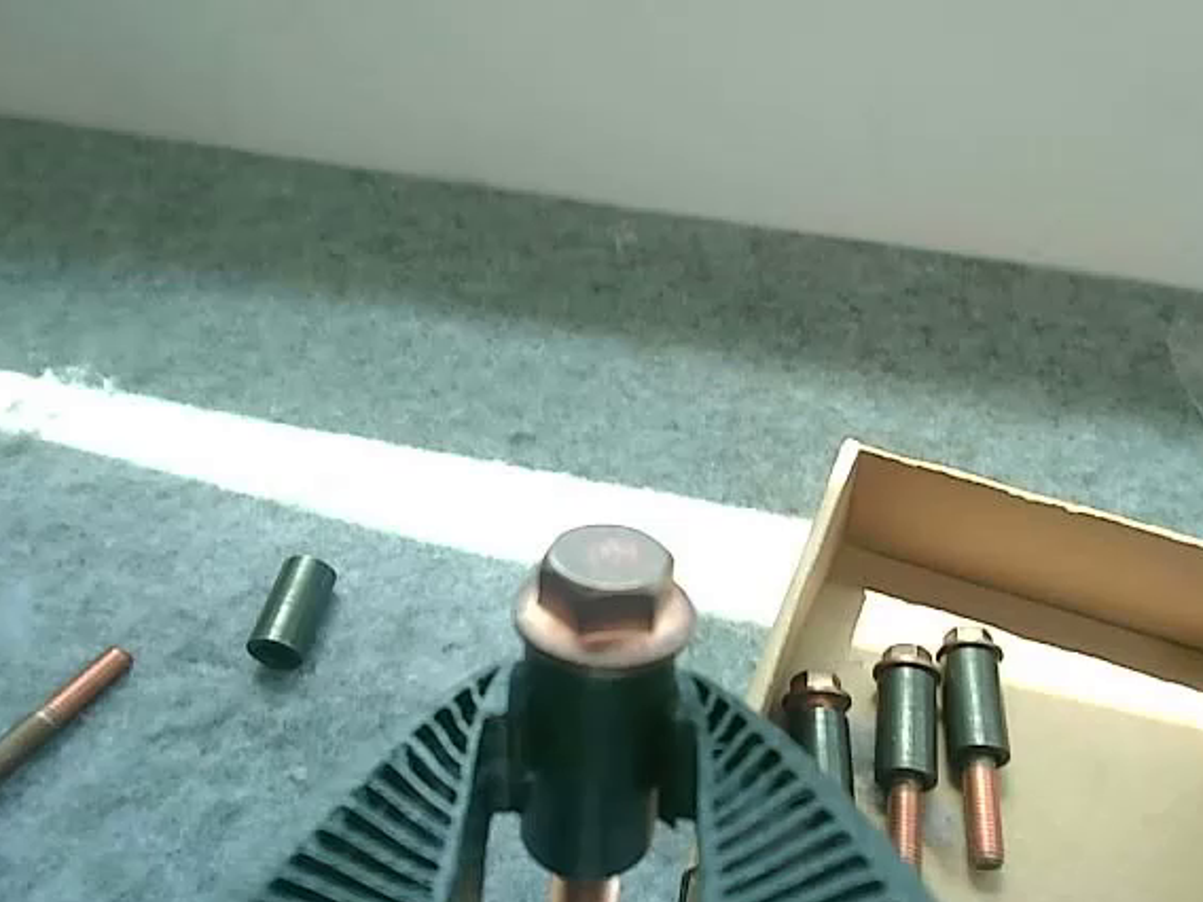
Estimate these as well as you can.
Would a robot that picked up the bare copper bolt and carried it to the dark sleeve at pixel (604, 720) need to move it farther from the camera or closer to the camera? Closer
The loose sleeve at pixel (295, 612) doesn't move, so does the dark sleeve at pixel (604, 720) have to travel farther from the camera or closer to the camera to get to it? Farther
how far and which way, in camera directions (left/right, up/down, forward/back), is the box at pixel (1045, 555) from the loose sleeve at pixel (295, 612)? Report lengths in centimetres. Right: 24.3 cm, up: 1.8 cm, forward: 1.0 cm
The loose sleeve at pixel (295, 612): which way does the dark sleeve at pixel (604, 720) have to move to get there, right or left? Left
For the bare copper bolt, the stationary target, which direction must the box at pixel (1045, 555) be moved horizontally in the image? Left
